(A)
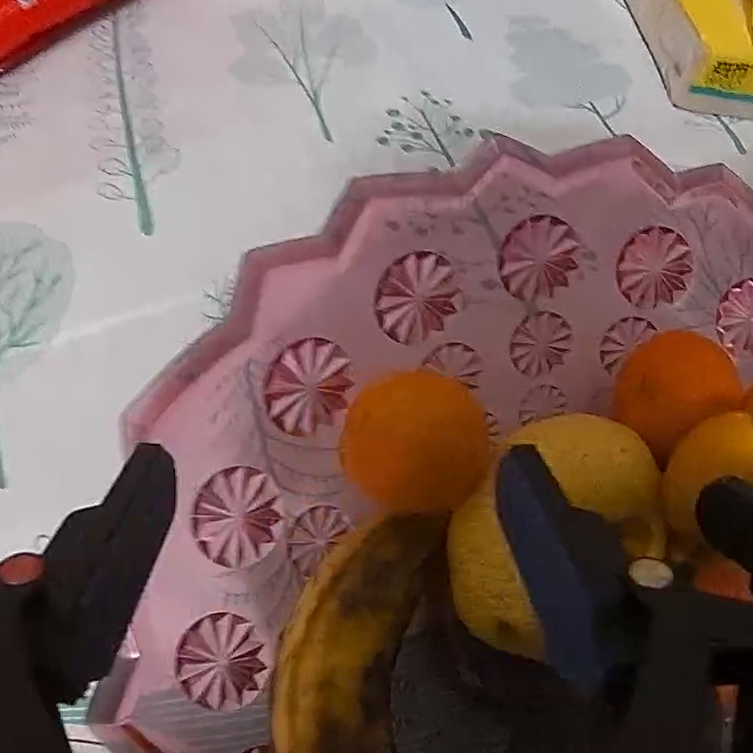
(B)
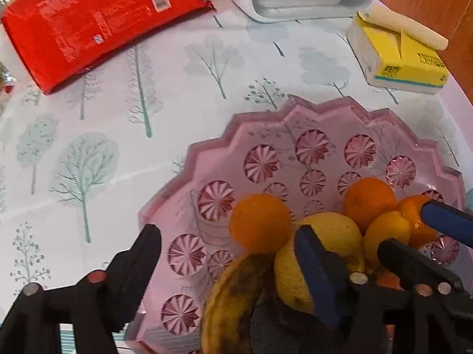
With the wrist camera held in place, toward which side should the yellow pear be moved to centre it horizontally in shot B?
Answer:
left
